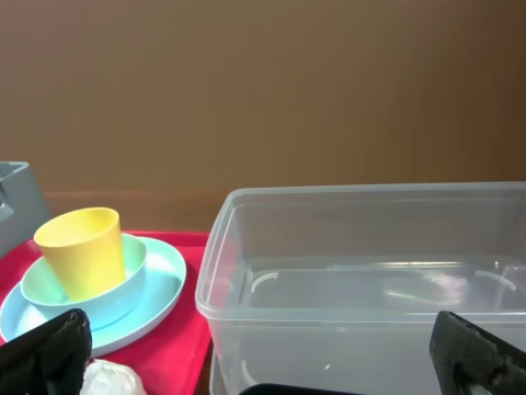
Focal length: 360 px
Prompt: is the yellow cup left of the jaws
Response: yes

Prompt: find the forward offset of the yellow cup from the fingertips along the gripper's pointing direction
Tell me briefly.
Response: About 20.1 cm, forward only.

Prompt: I need to know whether the red tray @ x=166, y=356 is less than 40 cm from the hand's fingertips.
Response: yes

